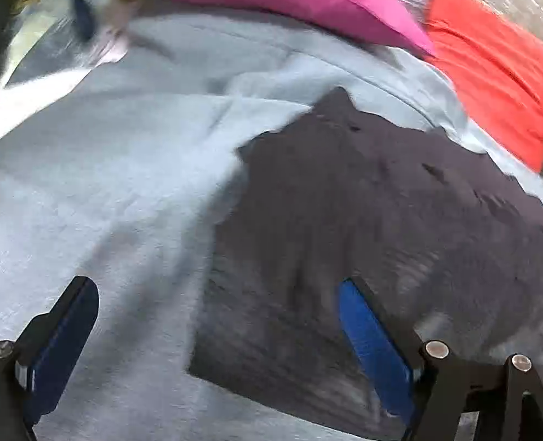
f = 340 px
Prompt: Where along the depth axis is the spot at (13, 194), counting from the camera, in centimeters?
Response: 17.6

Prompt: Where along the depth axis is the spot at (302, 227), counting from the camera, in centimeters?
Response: 18.2

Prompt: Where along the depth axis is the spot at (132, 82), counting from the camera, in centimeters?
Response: 31.0

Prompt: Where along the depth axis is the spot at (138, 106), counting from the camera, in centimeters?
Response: 27.5

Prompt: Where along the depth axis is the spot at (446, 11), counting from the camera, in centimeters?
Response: 57.1

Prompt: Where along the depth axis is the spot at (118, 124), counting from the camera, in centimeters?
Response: 25.4

